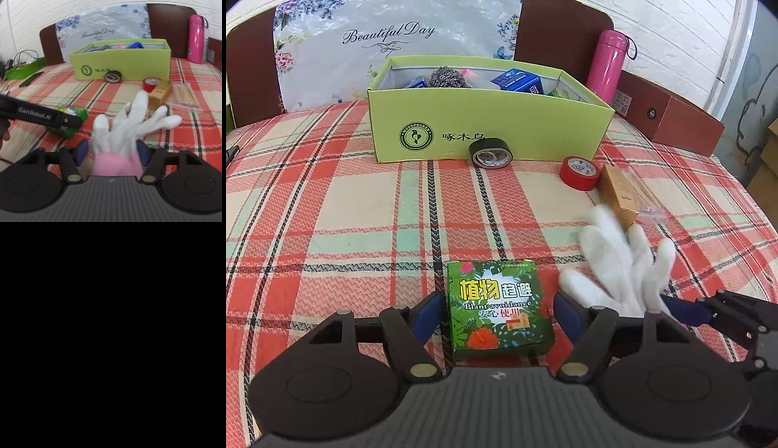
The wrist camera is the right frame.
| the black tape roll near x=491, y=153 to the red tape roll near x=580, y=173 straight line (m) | 0.102 |
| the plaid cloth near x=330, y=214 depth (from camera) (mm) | 200 |
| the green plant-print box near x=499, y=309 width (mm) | 51 |
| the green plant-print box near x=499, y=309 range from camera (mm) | 136 |
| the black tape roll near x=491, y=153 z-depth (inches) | 10.5 |
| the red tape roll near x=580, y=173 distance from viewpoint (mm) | 275 |
